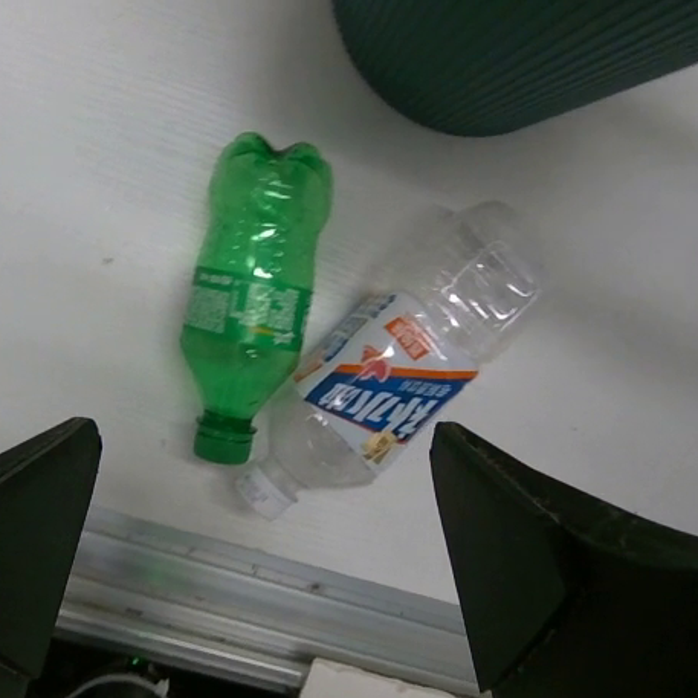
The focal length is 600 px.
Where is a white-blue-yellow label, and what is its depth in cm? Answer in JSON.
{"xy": [393, 384], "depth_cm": 28.5}
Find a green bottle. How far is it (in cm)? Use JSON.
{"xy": [249, 292], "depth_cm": 27.7}
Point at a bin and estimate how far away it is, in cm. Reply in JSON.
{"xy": [539, 54], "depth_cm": 20.7}
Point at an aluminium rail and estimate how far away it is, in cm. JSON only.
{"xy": [264, 567], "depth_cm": 35.9}
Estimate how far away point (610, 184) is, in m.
0.35
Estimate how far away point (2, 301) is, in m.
0.32
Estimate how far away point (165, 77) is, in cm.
31.6
